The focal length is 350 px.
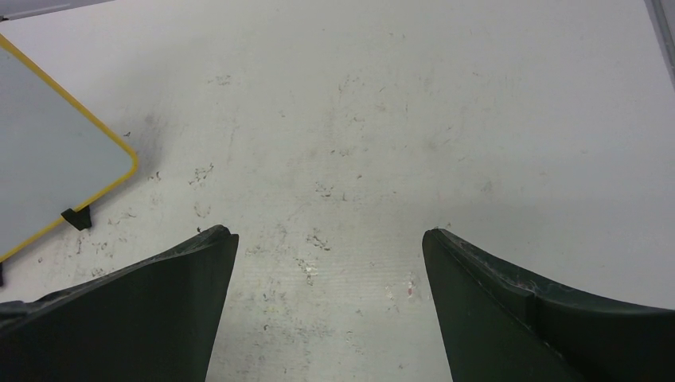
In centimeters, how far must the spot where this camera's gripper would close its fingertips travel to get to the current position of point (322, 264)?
21.7

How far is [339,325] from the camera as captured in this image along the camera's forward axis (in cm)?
33.4

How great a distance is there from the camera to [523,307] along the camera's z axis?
0.234 ft

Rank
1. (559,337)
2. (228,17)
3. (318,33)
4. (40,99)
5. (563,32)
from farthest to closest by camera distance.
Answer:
1. (228,17)
2. (318,33)
3. (563,32)
4. (40,99)
5. (559,337)

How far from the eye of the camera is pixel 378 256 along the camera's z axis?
1.141 feet

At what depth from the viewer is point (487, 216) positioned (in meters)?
0.336

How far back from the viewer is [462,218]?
0.341 meters

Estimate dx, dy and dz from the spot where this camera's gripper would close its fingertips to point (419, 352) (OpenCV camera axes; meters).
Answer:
(0.079, 0.128, 0.160)

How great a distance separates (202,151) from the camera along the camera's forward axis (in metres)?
0.447

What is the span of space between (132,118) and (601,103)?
1.924 ft

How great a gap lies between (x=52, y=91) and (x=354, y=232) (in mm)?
349

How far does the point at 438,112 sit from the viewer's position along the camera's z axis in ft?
1.269

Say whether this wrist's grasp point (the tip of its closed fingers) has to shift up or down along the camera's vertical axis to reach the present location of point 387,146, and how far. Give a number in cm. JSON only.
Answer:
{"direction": "up", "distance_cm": 6.7}

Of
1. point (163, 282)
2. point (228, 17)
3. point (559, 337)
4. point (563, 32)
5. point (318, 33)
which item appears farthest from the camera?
point (228, 17)

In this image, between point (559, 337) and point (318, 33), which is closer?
point (559, 337)

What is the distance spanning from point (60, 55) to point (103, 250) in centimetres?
40.3

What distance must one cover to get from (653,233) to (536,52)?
218 millimetres

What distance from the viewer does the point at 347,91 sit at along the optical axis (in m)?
0.426

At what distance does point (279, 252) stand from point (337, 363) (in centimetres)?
12.5

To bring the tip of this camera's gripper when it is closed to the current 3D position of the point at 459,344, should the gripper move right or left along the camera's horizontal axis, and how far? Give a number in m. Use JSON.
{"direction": "right", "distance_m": 0.042}

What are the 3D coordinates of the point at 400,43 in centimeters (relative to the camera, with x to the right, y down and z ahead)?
(8.3, -18.5, 43.3)

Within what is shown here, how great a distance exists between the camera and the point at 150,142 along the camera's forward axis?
1.558 feet

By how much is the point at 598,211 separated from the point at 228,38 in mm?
511

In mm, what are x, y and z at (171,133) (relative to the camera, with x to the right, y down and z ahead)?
(-224, -78, 471)

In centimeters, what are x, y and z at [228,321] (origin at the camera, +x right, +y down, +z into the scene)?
(-11.2, 13.8, 36.1)

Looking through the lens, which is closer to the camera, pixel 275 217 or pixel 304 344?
pixel 304 344
